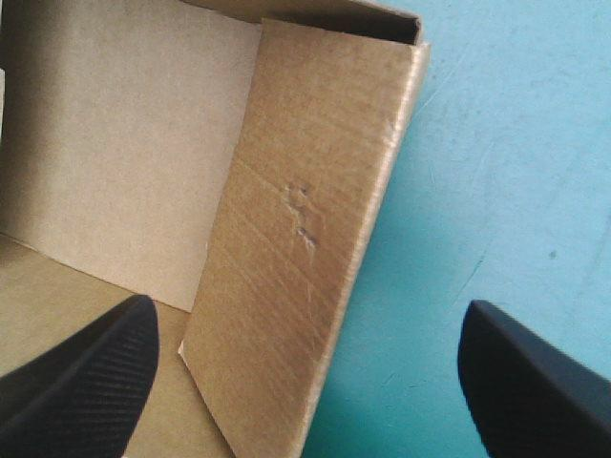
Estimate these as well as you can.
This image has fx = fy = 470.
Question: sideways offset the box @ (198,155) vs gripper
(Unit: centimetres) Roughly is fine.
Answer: 7 left

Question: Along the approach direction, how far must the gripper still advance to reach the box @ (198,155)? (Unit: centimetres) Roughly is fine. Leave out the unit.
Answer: 18

